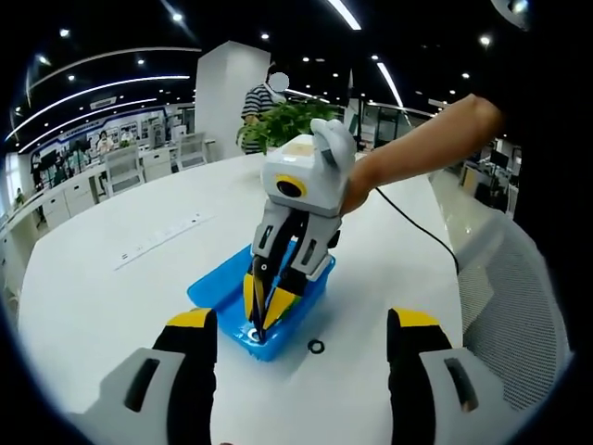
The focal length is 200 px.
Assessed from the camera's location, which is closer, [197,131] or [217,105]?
[217,105]

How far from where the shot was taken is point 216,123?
268.1cm

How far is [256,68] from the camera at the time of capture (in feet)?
8.67

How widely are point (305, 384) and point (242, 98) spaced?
3.49 meters

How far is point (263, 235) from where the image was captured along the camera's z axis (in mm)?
204

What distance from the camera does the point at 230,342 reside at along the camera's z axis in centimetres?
19.3

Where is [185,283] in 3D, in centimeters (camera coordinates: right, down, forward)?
(-18.5, 9.5, 26.6)

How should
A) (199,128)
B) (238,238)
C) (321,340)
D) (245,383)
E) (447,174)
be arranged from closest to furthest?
(245,383)
(321,340)
(238,238)
(199,128)
(447,174)

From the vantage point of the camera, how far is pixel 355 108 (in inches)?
72.88

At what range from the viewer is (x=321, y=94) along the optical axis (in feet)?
14.74

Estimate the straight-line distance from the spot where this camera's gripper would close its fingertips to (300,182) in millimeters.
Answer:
98

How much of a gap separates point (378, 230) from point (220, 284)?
1.215 ft

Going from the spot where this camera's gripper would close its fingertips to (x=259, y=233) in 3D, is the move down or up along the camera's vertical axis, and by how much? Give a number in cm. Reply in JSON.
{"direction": "up", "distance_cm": 4.9}

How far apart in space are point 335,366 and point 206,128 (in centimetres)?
356.5

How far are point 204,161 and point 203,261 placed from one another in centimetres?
272.5

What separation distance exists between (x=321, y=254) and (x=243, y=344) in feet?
0.38

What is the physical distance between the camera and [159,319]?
0.644 ft

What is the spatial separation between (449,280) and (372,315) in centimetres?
19.8

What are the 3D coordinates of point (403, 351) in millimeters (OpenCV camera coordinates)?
(47, 58, 66)

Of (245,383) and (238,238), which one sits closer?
(245,383)

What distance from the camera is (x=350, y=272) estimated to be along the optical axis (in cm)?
32.0

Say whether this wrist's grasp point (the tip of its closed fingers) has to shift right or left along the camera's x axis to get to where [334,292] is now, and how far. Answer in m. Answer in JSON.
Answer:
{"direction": "right", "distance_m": 0.047}

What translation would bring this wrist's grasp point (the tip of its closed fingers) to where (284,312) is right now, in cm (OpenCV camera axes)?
(-1.9, 2.7, 5.9)

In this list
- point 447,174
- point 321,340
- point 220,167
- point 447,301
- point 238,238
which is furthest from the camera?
point 447,174

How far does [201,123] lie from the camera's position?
2801 mm

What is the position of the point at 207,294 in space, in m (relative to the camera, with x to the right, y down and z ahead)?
(-0.119, 0.090, 0.218)

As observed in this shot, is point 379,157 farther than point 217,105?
No
